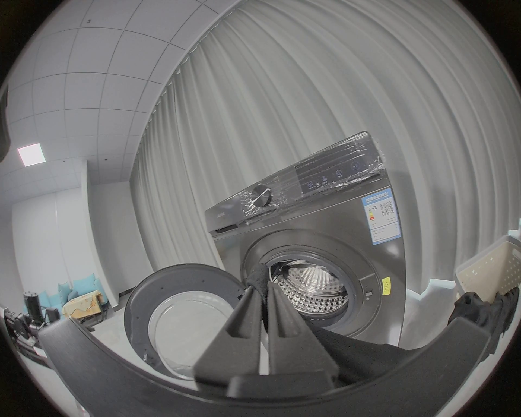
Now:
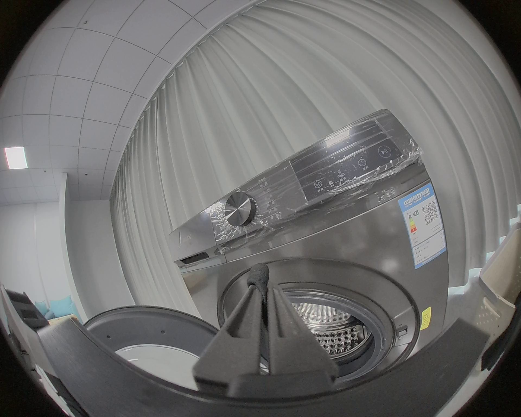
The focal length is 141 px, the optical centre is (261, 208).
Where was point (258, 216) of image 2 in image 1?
[273, 201]
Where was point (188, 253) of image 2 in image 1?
[222, 225]
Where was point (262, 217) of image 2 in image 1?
[275, 201]
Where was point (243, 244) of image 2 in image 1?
[261, 218]
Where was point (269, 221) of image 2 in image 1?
[279, 204]
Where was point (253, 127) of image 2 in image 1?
[269, 116]
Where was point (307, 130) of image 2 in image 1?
[319, 122]
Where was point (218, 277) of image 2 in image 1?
[241, 243]
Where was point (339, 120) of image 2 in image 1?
[347, 115]
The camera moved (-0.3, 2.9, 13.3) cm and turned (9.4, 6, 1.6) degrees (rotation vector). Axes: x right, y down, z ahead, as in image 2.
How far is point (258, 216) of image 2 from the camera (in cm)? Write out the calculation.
Match in image 1: (273, 201)
Lens distortion: small
Without the rotation = (273, 201) rotated by (-9.4, -6, -1.6) degrees = (258, 224)
Parallax in y = 224 - 216 = 8 px, too small to triangulate
Depth ≈ 23.4 cm
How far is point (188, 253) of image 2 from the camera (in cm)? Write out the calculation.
Match in image 1: (222, 225)
Lens distortion: too large to triangulate
Depth ≈ 32.0 cm
